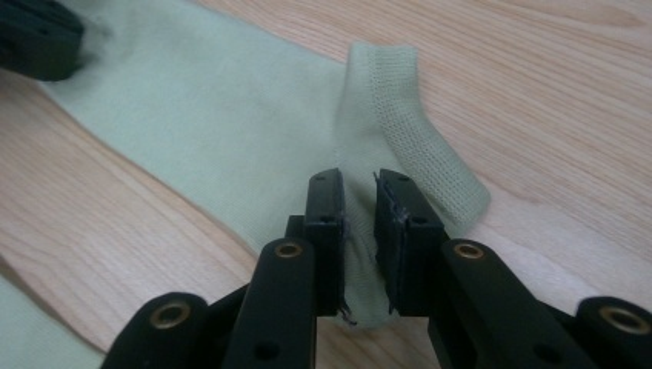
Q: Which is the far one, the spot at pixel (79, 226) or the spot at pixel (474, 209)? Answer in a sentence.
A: Out of the spot at pixel (79, 226) and the spot at pixel (474, 209), the one further from the camera is the spot at pixel (79, 226).
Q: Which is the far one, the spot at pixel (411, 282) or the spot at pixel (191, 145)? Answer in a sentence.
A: Out of the spot at pixel (411, 282) and the spot at pixel (191, 145), the one further from the camera is the spot at pixel (191, 145).
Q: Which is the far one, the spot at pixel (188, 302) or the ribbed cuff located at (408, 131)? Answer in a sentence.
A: Out of the spot at pixel (188, 302) and the ribbed cuff located at (408, 131), the one further from the camera is the ribbed cuff located at (408, 131).
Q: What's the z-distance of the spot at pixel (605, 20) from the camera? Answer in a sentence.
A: From the viewpoint of this photo, the spot at pixel (605, 20) is 0.139 m away.
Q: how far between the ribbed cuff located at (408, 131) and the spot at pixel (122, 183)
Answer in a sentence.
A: The real-world distance between the ribbed cuff located at (408, 131) and the spot at pixel (122, 183) is approximately 0.105 m.
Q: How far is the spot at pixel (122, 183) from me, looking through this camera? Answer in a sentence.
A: The spot at pixel (122, 183) sits 0.124 m from the camera.
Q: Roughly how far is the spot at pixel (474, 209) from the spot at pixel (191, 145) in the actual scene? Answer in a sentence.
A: The real-world distance between the spot at pixel (474, 209) and the spot at pixel (191, 145) is approximately 0.094 m.
